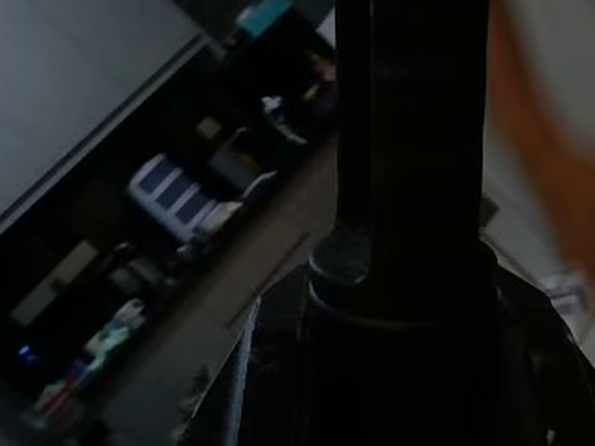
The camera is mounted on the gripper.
Let me know the depth of the dark pole near (413, 32). Answer in a sentence.
Answer: The dark pole near (413, 32) sits about 71 mm away.
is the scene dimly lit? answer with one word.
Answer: yes
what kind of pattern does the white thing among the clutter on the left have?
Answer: dark rectangular panels
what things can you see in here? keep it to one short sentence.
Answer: there's a big black upright part in front, a cluttered dark area with a white slotted item and a teal item, a pale surface at the upper left, and a blurry orange-brown shape on the right.
What's the camera's distance to the surface at (275, 314)? Tell me briefly.
Answer: Maybe 90 mm.
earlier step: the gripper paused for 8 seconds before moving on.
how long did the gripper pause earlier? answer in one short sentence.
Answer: it paused for 8 seconds.
Work out how far the surface at (275, 314) is from the dark pole near (413, 32). Tell me briefly.
Answer: Looks like 38 mm.
